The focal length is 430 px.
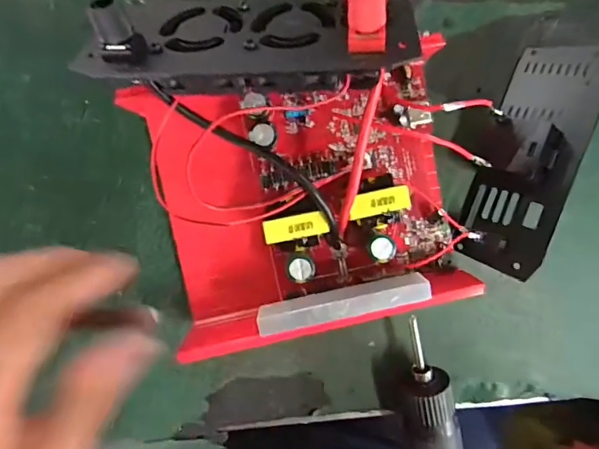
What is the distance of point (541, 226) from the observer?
239 mm

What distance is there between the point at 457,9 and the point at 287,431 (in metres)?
0.399

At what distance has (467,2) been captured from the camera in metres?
0.260

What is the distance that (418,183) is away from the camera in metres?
0.254

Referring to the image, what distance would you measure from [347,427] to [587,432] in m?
0.951

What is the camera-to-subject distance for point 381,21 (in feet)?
0.522

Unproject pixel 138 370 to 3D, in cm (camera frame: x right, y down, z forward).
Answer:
(-7.0, 6.4, 19.8)

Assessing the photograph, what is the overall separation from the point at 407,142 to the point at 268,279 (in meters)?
0.117

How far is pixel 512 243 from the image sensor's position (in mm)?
249

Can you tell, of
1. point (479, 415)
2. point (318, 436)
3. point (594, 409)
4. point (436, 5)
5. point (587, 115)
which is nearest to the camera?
point (587, 115)

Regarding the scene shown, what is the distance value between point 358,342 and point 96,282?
162 millimetres

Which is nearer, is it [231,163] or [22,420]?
[22,420]

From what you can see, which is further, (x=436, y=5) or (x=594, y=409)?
(x=594, y=409)

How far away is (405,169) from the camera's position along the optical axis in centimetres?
25.5

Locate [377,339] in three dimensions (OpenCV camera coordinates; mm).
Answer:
(52, 76, 286)

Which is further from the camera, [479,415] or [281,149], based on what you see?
[479,415]

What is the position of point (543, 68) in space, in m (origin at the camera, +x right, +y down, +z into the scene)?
(0.150, -0.096, 0.250)

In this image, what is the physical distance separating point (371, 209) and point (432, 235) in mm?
55

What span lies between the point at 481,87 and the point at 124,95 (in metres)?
0.209

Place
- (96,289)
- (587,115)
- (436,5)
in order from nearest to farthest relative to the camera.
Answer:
(96,289) → (587,115) → (436,5)

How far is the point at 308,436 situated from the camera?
43.4cm

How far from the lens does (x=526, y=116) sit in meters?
0.253

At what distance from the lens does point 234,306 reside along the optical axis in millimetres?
265
